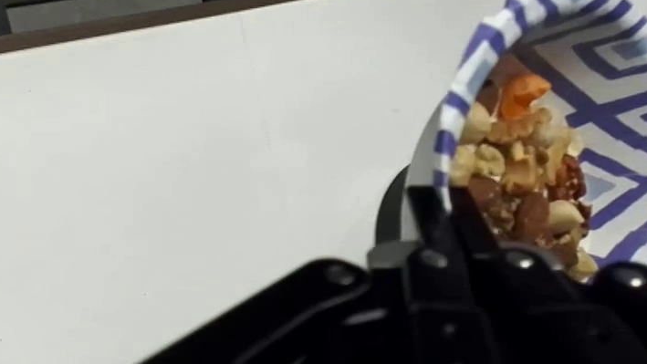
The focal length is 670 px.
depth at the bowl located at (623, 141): 8 in.
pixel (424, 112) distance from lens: 21 in.
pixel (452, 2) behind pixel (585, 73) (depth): 13 in.
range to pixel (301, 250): 18 in.
